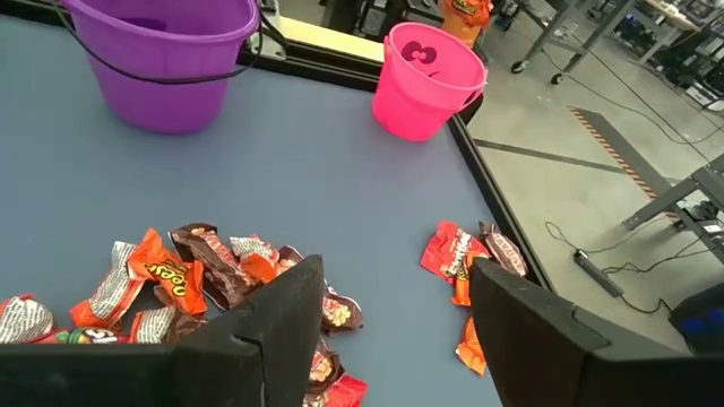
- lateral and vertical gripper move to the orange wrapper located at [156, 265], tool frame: Left: 16 centimeters, down: 8 centimeters
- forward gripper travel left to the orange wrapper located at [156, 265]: 14 centimeters
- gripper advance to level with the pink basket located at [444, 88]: 39 centimeters
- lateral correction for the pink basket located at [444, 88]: Right
